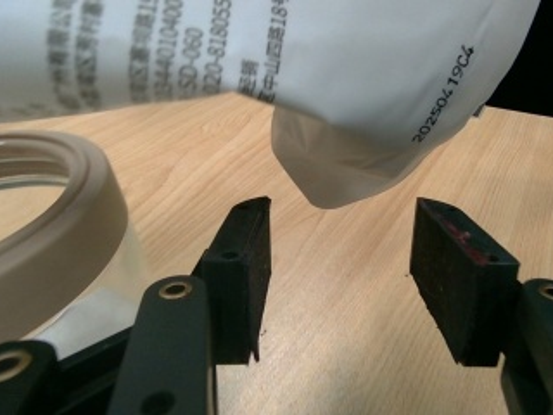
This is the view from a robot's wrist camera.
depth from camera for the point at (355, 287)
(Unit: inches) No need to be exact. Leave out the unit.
7

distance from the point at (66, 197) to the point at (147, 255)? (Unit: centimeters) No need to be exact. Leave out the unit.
13

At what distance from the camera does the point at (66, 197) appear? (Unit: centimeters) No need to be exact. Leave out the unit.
9

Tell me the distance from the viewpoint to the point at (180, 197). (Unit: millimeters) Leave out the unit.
254

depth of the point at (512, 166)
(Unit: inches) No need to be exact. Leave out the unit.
10

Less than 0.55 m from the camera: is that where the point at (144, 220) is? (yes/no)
Yes

